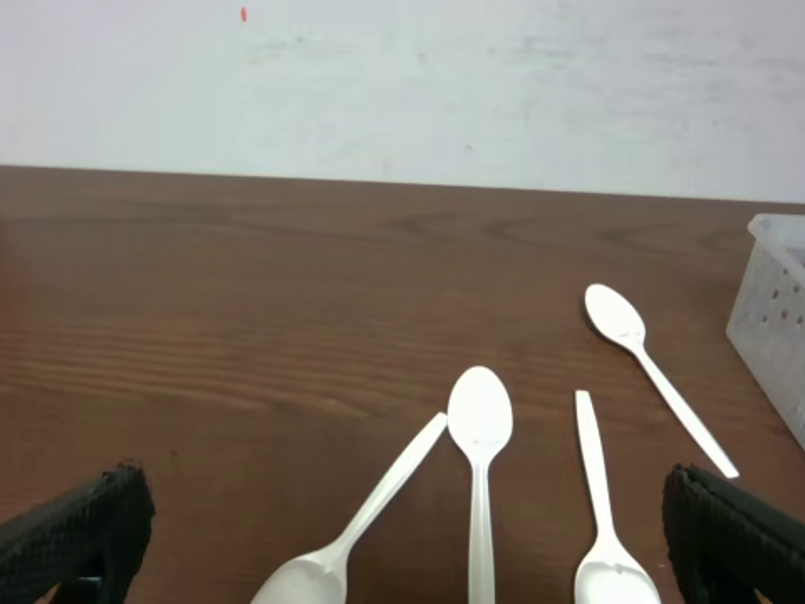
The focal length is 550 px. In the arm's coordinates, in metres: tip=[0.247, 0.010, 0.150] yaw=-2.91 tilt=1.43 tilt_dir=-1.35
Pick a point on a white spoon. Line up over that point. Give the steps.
White spoon: at (317, 571)
Where the gripper would land: below the image
Offset right in the image: about -0.031 m
Offset up in the image: about 0.072 m
Image right, in the arm's axes = (cos(yaw), sin(yaw)) = (cos(-2.91), sin(-2.91)) = (-0.973, -0.230)
Image up, in the arm's axes = (-sin(yaw), cos(yaw)) = (0.230, -0.973)
Move = offset right * image right + offset up * image up = -0.031 * (-0.973, -0.230) + 0.072 * (0.230, -0.973) = (0.047, -0.063) m
New position = tip + move = (0.247, 0.010) + (0.047, -0.063) = (0.294, -0.053) m
Length of the move = sqrt(0.047^2 + (-0.063)^2) = 0.079 m
Already lined up (within 0.02 m)? 0.079 >= 0.02, so no
